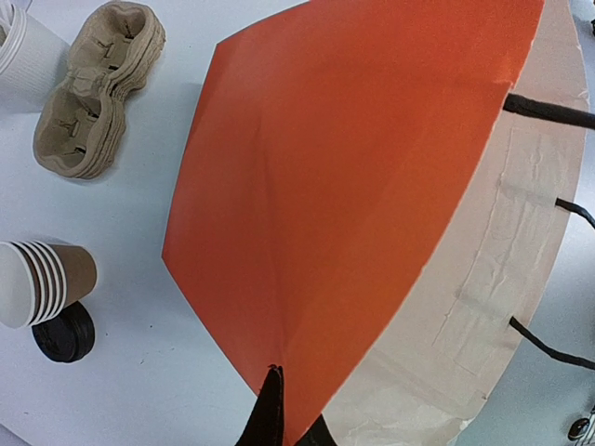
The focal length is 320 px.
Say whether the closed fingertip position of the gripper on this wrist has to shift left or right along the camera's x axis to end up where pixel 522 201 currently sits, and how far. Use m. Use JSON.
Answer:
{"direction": "right", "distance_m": 0.265}

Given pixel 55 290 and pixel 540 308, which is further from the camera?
pixel 540 308

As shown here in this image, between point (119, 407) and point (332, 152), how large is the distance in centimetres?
47.0

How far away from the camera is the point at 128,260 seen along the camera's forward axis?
358 mm

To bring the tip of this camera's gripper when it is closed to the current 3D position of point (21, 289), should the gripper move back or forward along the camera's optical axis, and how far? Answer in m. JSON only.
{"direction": "forward", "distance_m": 0.125}

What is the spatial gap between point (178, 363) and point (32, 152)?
0.375 metres

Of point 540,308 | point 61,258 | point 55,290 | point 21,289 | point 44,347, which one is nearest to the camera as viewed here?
point 21,289

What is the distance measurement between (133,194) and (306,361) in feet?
1.134

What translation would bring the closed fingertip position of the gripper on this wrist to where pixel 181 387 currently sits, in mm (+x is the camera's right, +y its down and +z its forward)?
(-139, 170, 264)

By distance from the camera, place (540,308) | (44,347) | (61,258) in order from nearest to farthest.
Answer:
(61,258), (44,347), (540,308)

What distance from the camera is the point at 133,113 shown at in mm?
359

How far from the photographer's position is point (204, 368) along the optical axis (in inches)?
14.04

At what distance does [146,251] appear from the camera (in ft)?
1.174

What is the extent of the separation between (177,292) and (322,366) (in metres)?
0.318

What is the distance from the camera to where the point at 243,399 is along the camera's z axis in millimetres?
356

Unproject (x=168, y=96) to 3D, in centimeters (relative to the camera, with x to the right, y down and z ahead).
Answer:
(-15.1, -15.3, 35.9)

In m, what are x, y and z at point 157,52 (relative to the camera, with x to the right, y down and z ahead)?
(-0.154, -0.194, 0.315)

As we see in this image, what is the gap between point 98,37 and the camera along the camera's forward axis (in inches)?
11.63

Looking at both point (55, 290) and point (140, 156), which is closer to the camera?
point (55, 290)

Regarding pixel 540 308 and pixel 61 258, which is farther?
pixel 540 308

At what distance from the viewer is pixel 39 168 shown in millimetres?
359

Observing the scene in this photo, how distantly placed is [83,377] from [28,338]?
0.118 meters

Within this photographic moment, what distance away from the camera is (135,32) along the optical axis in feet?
1.020

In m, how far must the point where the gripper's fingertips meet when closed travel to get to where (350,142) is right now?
0.079

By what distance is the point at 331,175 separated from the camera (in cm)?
9.9

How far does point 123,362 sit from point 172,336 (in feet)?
0.304

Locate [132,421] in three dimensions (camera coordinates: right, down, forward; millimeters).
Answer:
(-228, 297, 357)
